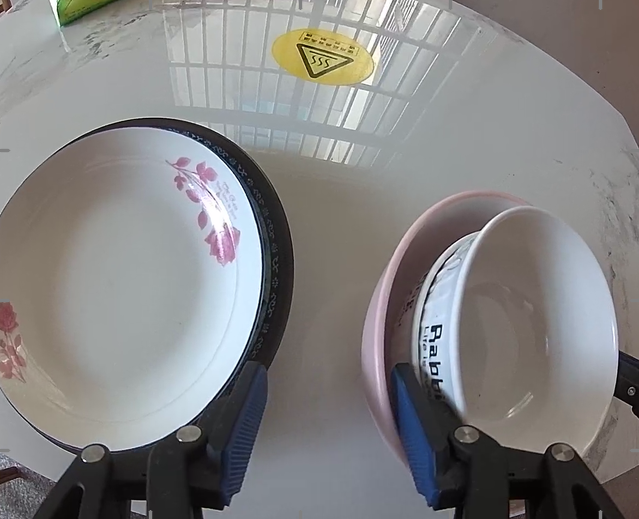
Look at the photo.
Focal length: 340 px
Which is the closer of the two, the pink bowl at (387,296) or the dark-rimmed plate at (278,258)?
pink bowl
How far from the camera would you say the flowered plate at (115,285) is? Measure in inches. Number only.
6.2
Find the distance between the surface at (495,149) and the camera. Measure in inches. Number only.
10.9
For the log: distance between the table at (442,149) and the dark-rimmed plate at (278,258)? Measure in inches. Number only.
7.2
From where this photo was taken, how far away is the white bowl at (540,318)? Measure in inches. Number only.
5.7
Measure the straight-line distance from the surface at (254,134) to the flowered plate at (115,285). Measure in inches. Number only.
5.5
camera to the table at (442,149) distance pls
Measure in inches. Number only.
10.2
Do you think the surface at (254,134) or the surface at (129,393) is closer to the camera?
surface at (129,393)
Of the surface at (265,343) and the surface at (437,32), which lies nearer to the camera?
surface at (265,343)
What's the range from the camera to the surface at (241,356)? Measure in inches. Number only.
5.2
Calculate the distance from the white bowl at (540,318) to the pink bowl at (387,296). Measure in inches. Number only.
3.8
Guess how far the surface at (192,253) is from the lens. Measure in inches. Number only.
6.7
